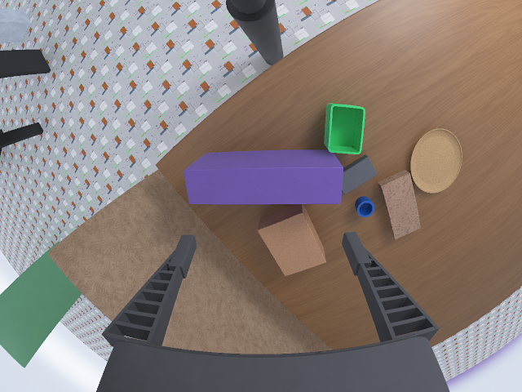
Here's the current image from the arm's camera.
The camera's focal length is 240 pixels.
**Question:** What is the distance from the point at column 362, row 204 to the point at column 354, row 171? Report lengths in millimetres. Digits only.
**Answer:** 87

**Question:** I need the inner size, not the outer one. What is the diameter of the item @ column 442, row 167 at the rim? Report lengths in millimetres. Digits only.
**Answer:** 142

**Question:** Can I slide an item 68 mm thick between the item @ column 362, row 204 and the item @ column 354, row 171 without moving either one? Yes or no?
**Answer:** no

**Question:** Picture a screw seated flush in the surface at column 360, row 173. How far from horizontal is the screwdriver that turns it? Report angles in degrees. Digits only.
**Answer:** 90

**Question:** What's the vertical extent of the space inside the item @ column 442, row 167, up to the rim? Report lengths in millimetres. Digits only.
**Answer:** 8

